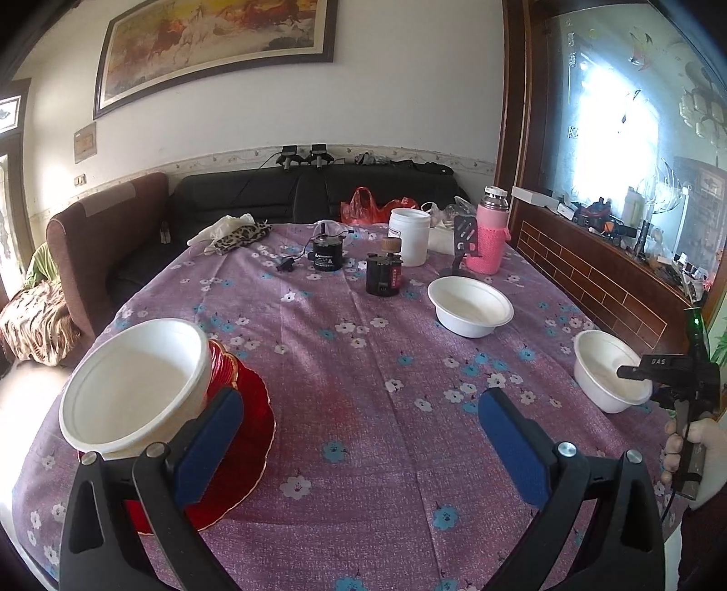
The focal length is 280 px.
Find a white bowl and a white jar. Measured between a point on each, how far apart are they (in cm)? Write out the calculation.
White bowl: pixel (470, 308), depth ≈ 42.9 cm
White jar: pixel (407, 224), depth ≈ 51.8 cm
Difference across the image ≈ 18.4 cm
Depth difference = 51.8 − 42.9 = 8.9 cm
Total distance = √(difference across the image² + depth difference²) = √(18.4² + 8.9²) = 20.4 cm
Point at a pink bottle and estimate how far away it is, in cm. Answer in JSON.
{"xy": [493, 210], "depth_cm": 48.7}
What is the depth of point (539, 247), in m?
1.163
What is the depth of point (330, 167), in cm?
149.2
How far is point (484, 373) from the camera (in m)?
0.321
